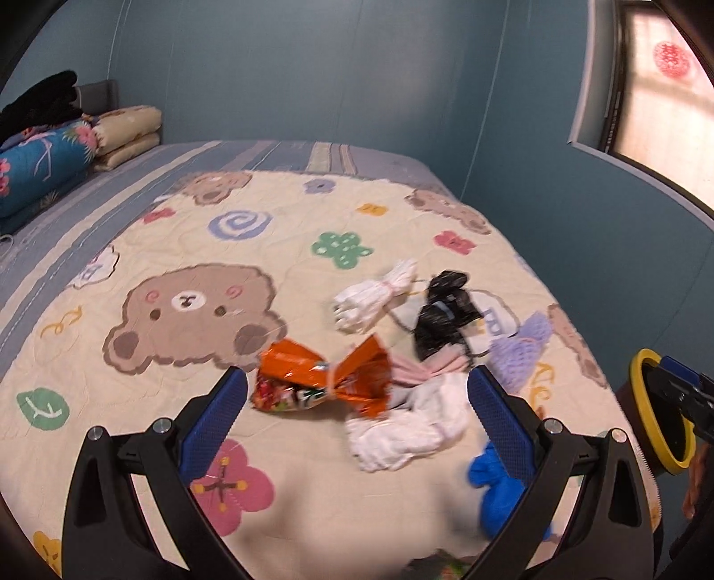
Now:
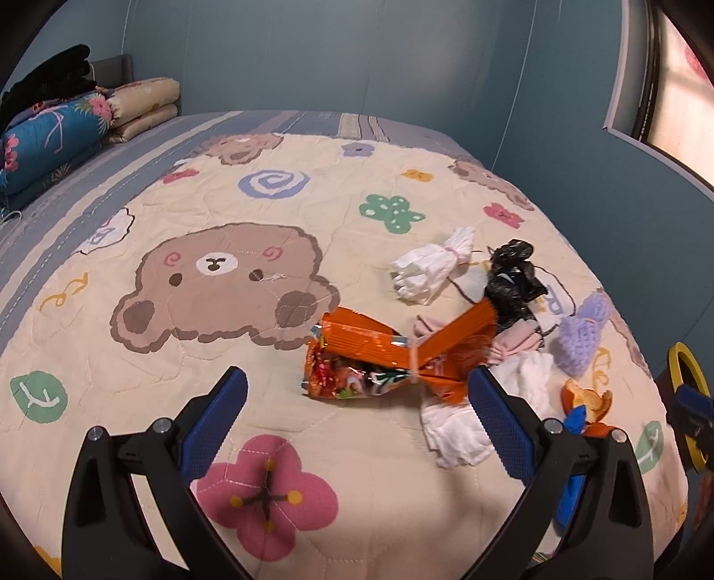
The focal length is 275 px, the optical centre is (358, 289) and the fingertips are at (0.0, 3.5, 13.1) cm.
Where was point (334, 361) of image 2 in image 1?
[272, 381]
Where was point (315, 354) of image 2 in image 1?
[258, 375]
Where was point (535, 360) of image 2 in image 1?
[456, 381]
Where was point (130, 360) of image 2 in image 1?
[120, 380]
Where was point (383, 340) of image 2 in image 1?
[307, 365]
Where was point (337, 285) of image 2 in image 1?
[286, 318]
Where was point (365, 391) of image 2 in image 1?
[295, 405]
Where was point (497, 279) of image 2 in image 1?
[429, 308]
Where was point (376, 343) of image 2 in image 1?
[301, 367]
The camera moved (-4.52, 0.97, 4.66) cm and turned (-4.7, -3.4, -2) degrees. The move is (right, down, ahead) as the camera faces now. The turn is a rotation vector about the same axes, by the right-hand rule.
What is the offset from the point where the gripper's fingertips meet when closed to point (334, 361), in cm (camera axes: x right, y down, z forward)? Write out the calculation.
In image 1: (272, 381)
Lens distortion: too large to triangulate
Depth ≈ 17.1 cm
Right of the camera ≈ -1.6 cm
Down from the camera ≈ 4.6 cm
From the fingertips = (right, down, depth) - fingertips = (-1.6, 4.6, 17.1) - (0.0, 3.5, 13.1) = (-1.6, 1.1, 4.0) cm
Is that point where the fingertips would close? no
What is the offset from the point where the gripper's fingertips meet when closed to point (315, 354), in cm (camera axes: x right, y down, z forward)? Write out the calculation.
In image 1: (258, 375)
Lens distortion: too large to triangulate
Depth ≈ 17.6 cm
Right of the camera = (x - centre x) * depth / focal length = (315 - 358) * 17.6 / 275 = -2.8 cm
Down from the camera = (y - centre y) * depth / focal length = (354 - 289) * 17.6 / 275 = 4.2 cm
From the fingertips = (right, down, depth) - fingertips = (-2.8, 4.2, 17.6) - (0.0, 3.5, 13.1) = (-2.8, 0.7, 4.5) cm
Is that point where the fingertips would close? no
